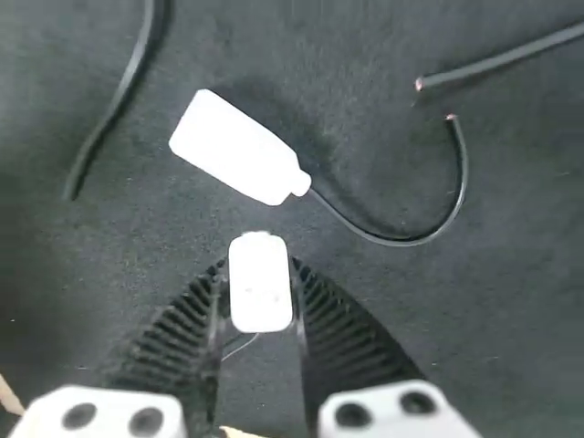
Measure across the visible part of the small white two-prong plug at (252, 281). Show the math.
Real size ≈ 1.7 cm
Edge pixels: (229, 283), (289, 280)
Size in the image = √((289 − 229)² + (283 − 280)²) = 60 px
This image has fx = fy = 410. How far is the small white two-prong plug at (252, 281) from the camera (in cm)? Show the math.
Distance from the camera = focal length × real size / size in the image = 410 × 1.7 / 60 = 11.6 cm
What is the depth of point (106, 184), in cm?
19.3
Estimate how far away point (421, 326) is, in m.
0.225
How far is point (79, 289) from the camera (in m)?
0.223
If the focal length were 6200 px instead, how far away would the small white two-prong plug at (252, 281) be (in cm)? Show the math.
Distance from the camera = focal length × real size / size in the image = 6200 × 1.7 / 60 = 175.7 cm
